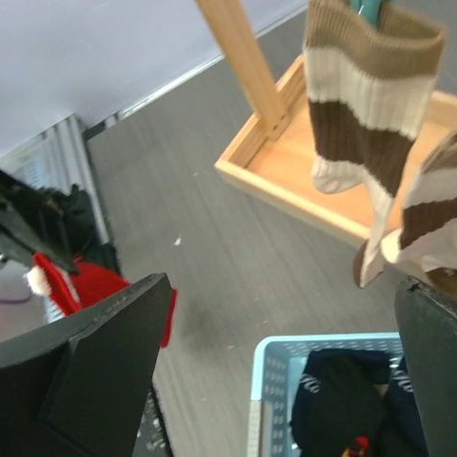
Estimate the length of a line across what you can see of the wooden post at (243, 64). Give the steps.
Physical size ≈ 4.5 cm
Edges: (233, 70), (262, 55)
Size in the image = √((262 - 233)² + (70 - 55)²) = 33 px
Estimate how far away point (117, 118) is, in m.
0.837
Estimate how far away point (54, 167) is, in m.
0.786
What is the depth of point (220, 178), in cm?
66.7
